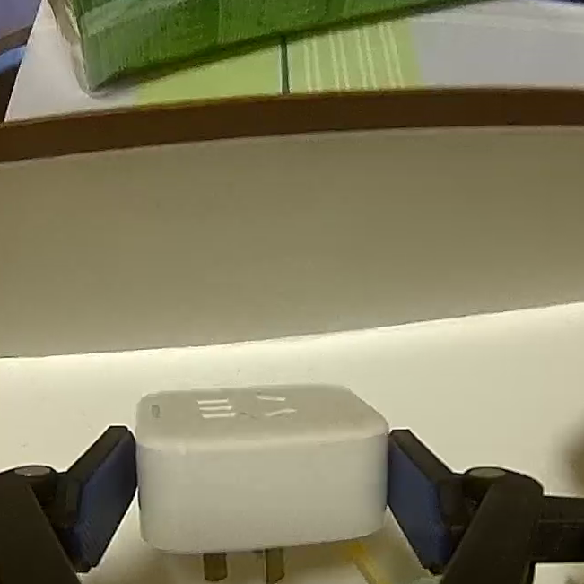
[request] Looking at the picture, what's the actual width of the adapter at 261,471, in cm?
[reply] 5.1 cm wide.
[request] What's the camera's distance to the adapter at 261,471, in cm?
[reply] Depth: 13.0 cm.
